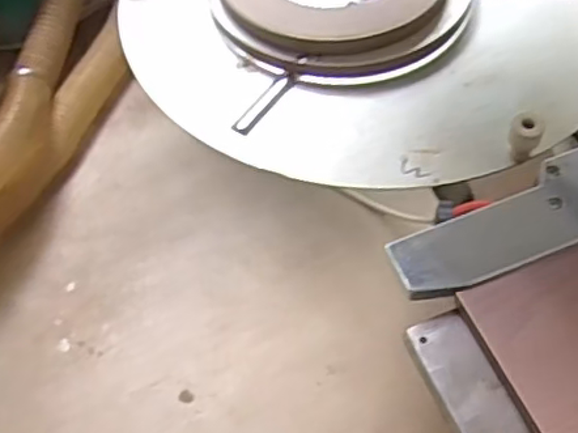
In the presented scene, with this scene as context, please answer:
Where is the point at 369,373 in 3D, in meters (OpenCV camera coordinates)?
(0.180, 0.351, 1.604)

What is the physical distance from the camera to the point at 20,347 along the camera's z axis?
1701 mm

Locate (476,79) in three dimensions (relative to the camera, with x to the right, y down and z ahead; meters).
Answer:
(0.229, -0.167, 0.882)

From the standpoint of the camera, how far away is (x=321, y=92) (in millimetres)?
890

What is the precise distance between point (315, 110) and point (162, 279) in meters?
1.035

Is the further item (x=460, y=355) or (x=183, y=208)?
(x=183, y=208)

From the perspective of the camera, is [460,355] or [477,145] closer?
[460,355]

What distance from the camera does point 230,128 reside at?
862mm

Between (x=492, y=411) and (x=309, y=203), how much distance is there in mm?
1307

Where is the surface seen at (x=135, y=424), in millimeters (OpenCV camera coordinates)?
(-328, 448, 1582)

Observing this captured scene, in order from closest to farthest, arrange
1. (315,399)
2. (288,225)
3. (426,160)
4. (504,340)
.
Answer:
(504,340) < (426,160) < (315,399) < (288,225)

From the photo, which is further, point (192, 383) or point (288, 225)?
point (288, 225)

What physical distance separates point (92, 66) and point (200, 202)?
1.786 feet

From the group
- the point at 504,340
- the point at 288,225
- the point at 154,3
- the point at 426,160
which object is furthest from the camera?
the point at 288,225

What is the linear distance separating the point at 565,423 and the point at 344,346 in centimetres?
108.3

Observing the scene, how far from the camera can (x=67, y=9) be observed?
219.1 cm

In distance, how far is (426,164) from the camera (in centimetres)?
80.9

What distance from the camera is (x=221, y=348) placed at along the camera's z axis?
5.482 ft

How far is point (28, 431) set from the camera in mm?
1597

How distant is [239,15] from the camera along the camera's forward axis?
37.66 inches

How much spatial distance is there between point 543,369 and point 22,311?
1.423m

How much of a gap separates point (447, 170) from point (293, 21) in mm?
299

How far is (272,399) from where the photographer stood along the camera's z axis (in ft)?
5.231
